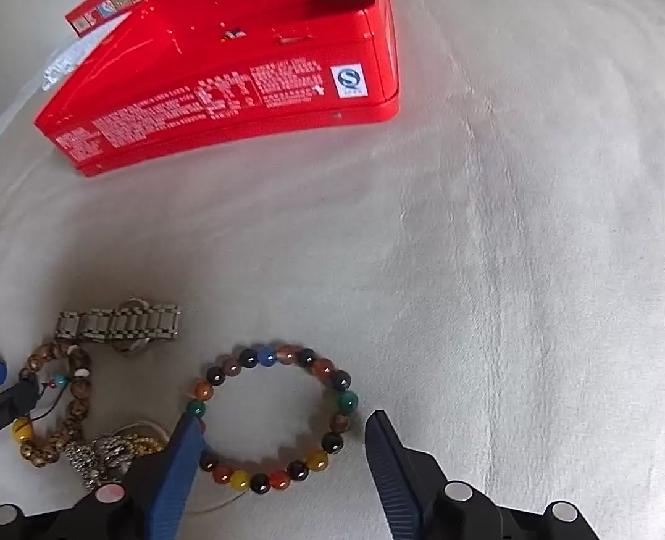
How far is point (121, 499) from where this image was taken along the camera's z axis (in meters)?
0.061

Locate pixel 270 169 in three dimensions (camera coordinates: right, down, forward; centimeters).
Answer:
(-3.2, -5.5, 19.8)

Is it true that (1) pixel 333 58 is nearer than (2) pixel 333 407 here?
No

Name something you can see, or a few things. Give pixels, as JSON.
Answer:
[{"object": "multicoloured bead bracelet", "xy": [275, 417]}]

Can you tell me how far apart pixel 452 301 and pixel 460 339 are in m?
0.016

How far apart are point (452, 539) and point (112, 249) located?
223 millimetres

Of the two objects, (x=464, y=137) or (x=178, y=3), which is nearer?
(x=464, y=137)

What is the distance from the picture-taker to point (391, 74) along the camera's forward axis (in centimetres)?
18.0

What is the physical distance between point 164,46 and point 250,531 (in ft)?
1.470

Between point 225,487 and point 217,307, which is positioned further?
point 217,307

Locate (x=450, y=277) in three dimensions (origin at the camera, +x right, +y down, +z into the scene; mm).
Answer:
(47, 2, 147)

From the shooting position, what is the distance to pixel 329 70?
0.172m

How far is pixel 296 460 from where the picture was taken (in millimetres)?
124

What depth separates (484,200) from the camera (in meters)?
0.161

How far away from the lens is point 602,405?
10.9cm

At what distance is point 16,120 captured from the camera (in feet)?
1.502

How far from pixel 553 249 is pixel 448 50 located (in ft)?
0.548

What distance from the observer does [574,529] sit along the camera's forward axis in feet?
0.179
